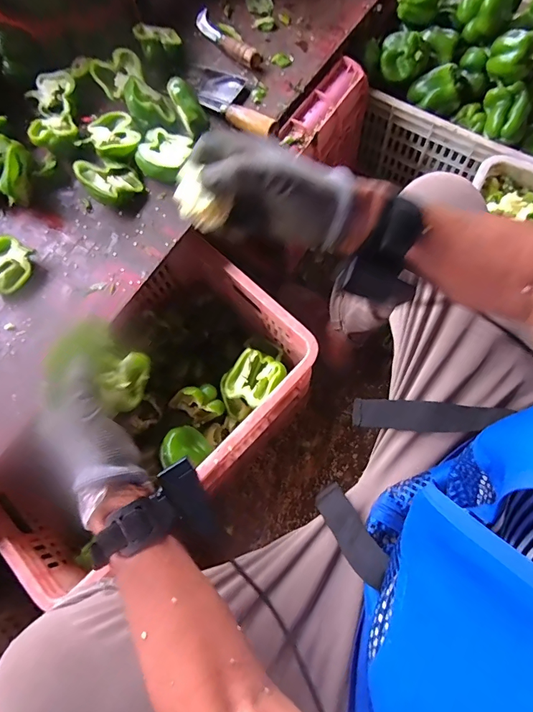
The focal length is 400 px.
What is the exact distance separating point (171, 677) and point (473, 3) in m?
0.989

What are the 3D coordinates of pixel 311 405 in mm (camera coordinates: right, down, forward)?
(98, 108, 860)

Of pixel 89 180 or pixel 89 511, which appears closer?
pixel 89 511

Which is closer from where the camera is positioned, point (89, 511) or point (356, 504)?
point (89, 511)

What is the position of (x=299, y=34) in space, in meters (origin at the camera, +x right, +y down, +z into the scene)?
(0.057, -0.553, 0.696)

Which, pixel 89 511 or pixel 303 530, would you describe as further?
pixel 303 530

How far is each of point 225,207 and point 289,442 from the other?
61.4 cm

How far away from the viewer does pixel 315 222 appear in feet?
1.068

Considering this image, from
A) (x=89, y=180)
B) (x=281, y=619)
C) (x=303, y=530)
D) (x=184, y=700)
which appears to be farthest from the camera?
(x=89, y=180)

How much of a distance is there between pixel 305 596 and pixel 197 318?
53.8 cm

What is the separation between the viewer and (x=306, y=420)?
85.2cm

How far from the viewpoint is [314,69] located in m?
0.674

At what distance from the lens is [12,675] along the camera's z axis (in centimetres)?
32.5

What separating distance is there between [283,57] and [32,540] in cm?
85.9

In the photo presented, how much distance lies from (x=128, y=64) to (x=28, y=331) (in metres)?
0.469

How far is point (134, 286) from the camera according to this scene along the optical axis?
58.2cm

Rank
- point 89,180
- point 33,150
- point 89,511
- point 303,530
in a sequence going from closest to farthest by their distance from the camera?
point 89,511 < point 303,530 < point 89,180 < point 33,150

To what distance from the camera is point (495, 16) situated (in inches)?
25.22

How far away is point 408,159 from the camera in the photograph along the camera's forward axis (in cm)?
83.5

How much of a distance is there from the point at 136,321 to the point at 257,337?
0.738 ft

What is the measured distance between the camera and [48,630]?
0.352m

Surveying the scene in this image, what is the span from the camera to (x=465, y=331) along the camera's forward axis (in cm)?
44.8

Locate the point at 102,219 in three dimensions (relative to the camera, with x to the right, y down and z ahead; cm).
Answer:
(-25.3, -20.9, 62.1)
